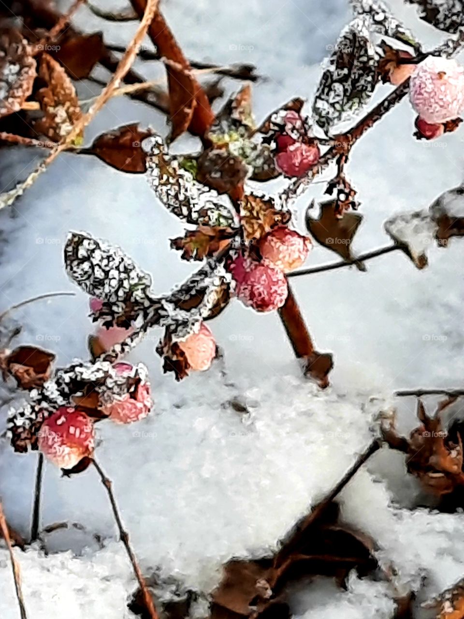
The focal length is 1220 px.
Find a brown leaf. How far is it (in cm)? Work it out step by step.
Location: (56, 101)
Edges: (50, 55), (59, 141)
Size in the image = √((59 − 50)² + (141 − 55)²) = 86 px
Physical size ≈ 1.5 cm
Depth = focal length × physical size / size in the image = 1220 × 1.5 / 86 = 21.3 cm
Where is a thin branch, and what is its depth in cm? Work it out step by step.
Location: (323, 504)
Edges: (274, 566), (379, 439)
Size in the image = √((379 − 274)² + (566 − 439)²) = 165 px
Physical size ≈ 2.9 cm
Depth = focal length × physical size / size in the image = 1220 × 2.9 / 165 = 21.4 cm
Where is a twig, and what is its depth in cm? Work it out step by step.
Location: (198, 64)
Edges: (106, 46), (258, 75)
Size in the image = √((258 − 106)² + (75 − 46)²) = 155 px
Physical size ≈ 2.8 cm
Depth = focal length × physical size / size in the image = 1220 × 2.8 / 155 = 22.0 cm
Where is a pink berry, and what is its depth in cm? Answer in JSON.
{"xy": [129, 400], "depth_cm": 19.0}
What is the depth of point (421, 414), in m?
0.217
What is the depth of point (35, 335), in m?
0.221
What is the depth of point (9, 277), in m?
0.220
